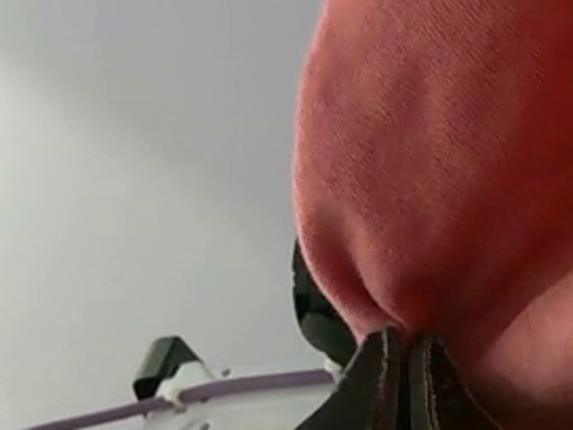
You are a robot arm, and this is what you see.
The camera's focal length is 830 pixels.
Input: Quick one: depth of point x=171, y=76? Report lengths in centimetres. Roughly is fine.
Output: Depth: 76 cm.
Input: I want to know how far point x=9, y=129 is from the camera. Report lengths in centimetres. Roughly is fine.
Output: Depth: 83 cm.
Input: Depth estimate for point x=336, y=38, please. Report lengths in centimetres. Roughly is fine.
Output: I'd say 13 cm.
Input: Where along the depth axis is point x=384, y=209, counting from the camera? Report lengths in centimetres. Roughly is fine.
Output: Estimated at 14 cm.
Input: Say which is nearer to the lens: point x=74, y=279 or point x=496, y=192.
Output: Point x=496, y=192 is closer.
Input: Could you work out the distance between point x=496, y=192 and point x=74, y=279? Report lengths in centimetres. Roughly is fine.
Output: My estimate is 79 cm.
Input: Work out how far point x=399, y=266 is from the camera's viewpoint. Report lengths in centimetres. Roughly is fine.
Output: It's 14 cm away.
